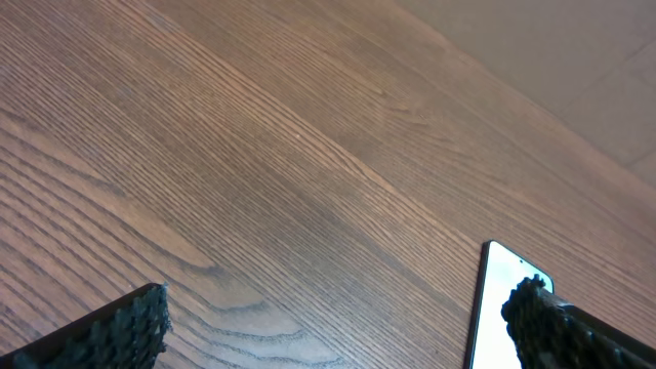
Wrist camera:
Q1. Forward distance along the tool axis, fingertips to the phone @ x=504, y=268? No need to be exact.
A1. 17 cm

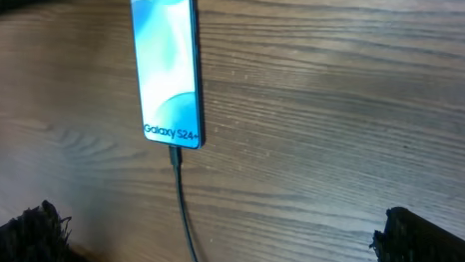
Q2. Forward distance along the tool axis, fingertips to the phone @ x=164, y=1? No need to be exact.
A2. 23 cm

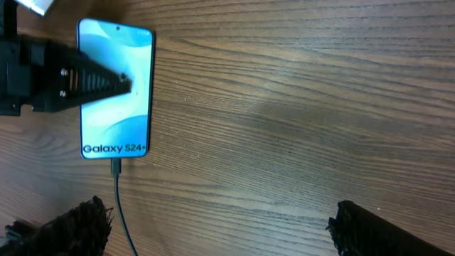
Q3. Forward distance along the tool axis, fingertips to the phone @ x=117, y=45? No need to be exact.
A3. 20 cm

